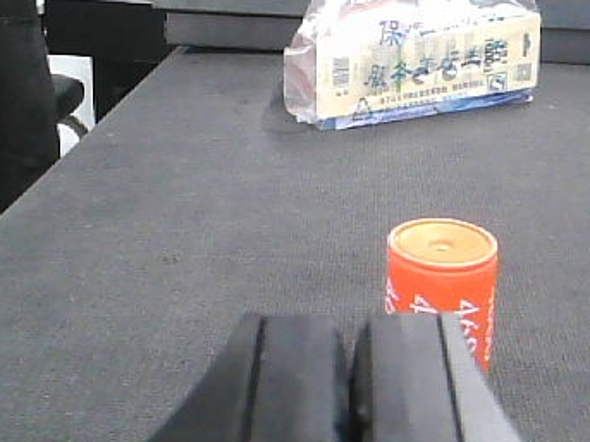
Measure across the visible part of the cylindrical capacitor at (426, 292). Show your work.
Physical size ≈ 4.5 cm
Edge pixels: (386, 290), (495, 296)
Size in the image = √((495 - 386)² + (296 - 290)²) = 109 px
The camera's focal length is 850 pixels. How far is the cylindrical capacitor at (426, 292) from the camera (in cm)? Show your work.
Distance from the camera = focal length × physical size / size in the image = 850 × 4.5 / 109 = 35.1 cm
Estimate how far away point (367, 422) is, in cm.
8.7
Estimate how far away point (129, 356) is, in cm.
38.6
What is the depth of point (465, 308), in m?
0.34
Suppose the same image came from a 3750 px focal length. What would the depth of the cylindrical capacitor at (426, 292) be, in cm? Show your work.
Distance from the camera = focal length × physical size / size in the image = 3750 × 4.5 / 109 = 154.8 cm
